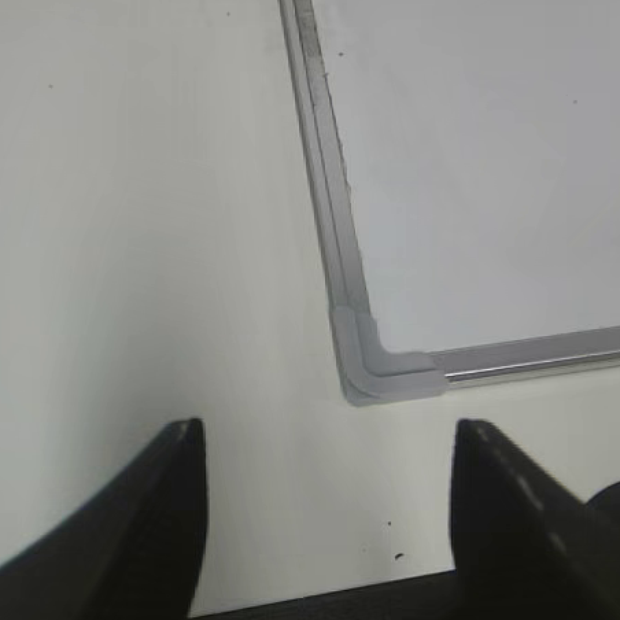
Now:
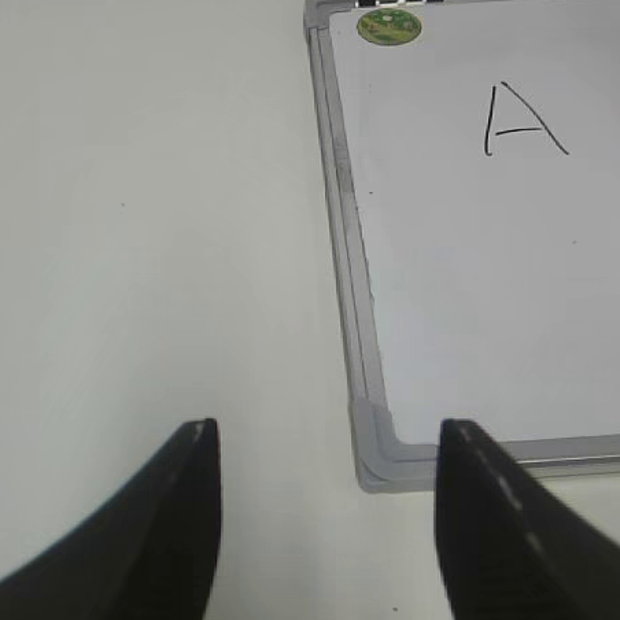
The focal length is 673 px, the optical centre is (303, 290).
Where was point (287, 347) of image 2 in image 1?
[257, 251]
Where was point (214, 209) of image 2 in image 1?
[159, 85]
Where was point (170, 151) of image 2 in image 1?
[99, 12]
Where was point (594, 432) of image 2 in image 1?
[593, 325]
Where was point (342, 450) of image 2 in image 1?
[324, 363]
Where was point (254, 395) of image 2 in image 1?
[225, 309]
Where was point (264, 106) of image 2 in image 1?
out of view
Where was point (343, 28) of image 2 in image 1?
out of view
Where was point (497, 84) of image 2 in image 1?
out of view
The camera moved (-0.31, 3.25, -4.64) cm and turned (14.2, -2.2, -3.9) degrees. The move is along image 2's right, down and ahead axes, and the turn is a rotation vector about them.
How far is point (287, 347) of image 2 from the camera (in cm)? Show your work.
Match in image 1: (257, 251)
Lens distortion: small
With the camera's turn undone = (257, 251) rotated by (-14.2, 2.2, 3.9) degrees = (280, 417)
Disparity in y = 417 - 347 = 70 px
Pixels from centre = 417 - 290 = 127 px
Depth = (focal length * move down - pixels from centre * move ahead) / disparity = (673 * 3.25 - 127 * (-4.64)) / 70 = (2187.25 - (-589.28)) / 70 = 2776.53 / 70 = 39.7 cm
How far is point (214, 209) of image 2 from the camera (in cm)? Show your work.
Match in image 1: (159, 85)
Lens distortion: small
With the camera's turn undone = (159, 85) rotated by (-14.2, 2.2, 3.9) degrees = (200, 251)
Disparity in y = 251 - 209 = 42 px
Pixels from centre = 251 - 290 = -39 px
Depth = (focal length * move down - pixels from centre * move ahead) / disparity = (673 * 3.25 - (-39) * (-4.64)) / 42 = (2187.25 - 180.96) / 42 = 2006.29 / 42 = 47.8 cm
